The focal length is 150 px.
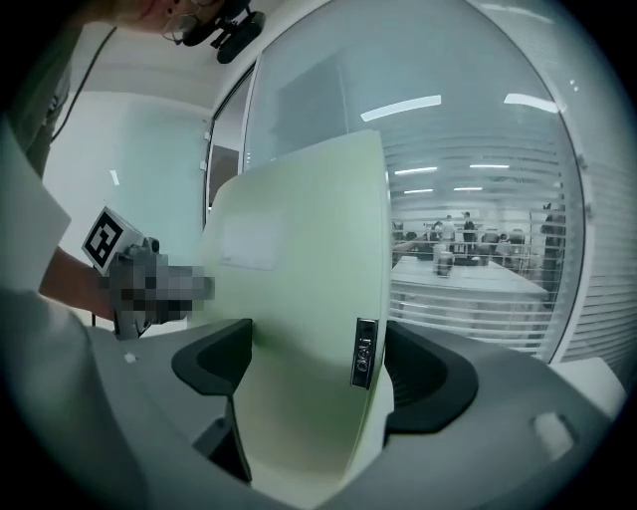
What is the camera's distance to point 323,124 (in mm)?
378

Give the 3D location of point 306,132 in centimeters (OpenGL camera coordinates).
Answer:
(-4.4, 38.4, -42.0)

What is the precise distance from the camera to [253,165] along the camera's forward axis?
59.9 cm

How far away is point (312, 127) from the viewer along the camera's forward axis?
0.40m

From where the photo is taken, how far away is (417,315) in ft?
0.96

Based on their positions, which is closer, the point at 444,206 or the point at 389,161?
the point at 444,206

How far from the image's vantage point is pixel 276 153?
509 mm

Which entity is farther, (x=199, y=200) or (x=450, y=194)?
(x=199, y=200)

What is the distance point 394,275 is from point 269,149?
0.64 meters

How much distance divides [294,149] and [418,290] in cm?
55.5

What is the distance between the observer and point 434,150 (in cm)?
23.3

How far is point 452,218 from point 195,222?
1704mm

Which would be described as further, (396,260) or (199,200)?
(199,200)

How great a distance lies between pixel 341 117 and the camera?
342 mm

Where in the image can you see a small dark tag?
[363,353]

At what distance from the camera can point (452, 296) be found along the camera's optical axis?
246 mm

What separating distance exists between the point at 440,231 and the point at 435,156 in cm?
15.7

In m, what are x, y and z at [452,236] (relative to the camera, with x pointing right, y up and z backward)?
(0.264, 0.026, -0.241)
